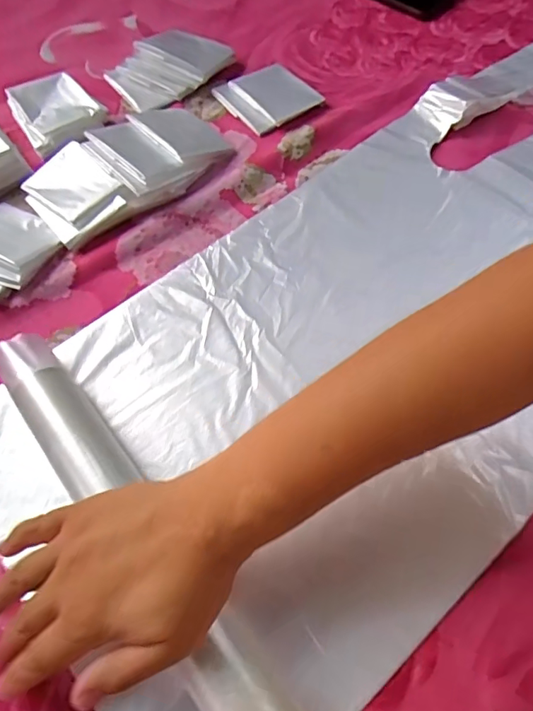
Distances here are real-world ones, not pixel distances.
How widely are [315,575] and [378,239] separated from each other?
26.7cm

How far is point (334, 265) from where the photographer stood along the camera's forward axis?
0.403 meters

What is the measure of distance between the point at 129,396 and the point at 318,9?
50.4cm

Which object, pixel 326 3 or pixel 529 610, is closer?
pixel 529 610

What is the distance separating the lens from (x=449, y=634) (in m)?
0.279

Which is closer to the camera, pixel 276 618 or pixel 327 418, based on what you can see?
pixel 327 418

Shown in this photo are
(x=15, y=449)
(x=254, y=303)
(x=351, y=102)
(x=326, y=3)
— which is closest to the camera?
(x=15, y=449)

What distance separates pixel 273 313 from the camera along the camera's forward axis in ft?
1.248

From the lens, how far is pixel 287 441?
0.236 metres

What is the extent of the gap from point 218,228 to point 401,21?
1.151 ft

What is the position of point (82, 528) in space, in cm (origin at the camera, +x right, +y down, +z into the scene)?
(-9.3, 8.7, 25.0)

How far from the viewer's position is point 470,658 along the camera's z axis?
27.4 centimetres

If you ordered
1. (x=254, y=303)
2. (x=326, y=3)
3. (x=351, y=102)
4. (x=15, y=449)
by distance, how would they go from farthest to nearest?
(x=326, y=3)
(x=351, y=102)
(x=254, y=303)
(x=15, y=449)

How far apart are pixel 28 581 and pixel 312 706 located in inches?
6.39

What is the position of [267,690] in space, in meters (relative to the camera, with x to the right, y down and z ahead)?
(0.001, 0.164, 0.243)

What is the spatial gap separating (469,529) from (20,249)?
38.4 centimetres

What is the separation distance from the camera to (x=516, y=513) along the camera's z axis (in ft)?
1.002

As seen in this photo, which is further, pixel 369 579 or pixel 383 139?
pixel 383 139

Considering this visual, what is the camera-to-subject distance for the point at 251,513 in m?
0.231

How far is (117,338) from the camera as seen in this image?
375 millimetres

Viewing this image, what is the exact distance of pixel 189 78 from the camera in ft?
1.629

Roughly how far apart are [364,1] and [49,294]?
19.25 inches

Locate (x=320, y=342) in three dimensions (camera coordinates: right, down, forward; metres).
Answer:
(0.040, -0.010, 0.364)
